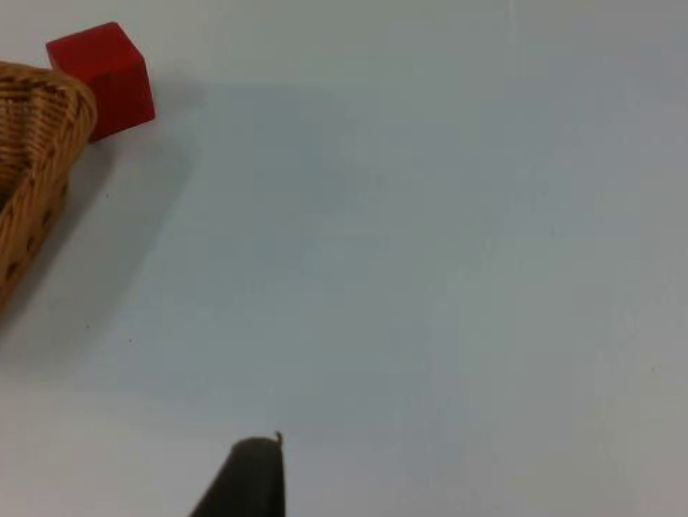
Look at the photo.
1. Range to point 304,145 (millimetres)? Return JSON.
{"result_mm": 568}
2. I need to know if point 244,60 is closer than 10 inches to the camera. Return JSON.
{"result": false}
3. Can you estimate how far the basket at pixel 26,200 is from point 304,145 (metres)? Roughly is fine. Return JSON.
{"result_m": 0.19}
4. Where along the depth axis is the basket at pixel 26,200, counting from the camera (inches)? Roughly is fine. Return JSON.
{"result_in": 17}
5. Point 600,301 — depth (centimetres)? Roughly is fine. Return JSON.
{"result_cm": 49}
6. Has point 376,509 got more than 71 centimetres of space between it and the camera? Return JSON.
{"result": false}
